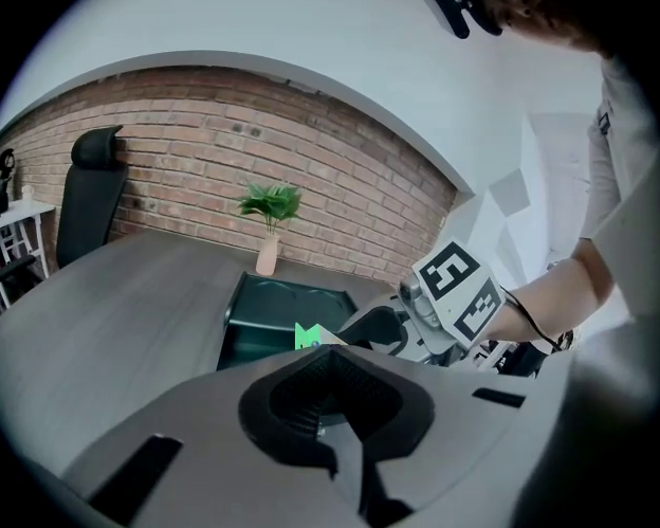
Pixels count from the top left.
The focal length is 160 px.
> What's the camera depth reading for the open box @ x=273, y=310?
253 millimeters
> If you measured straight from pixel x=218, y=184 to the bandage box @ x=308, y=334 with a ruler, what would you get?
641 millimeters
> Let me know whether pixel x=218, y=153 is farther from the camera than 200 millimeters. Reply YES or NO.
YES
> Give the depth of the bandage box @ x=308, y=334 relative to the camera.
186 millimeters
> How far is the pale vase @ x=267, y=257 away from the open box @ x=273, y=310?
264 millimeters
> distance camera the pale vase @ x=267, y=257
477 millimeters
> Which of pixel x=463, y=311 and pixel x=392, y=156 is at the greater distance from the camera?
Pixel x=392, y=156
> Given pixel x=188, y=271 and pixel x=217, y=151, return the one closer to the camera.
Pixel x=188, y=271
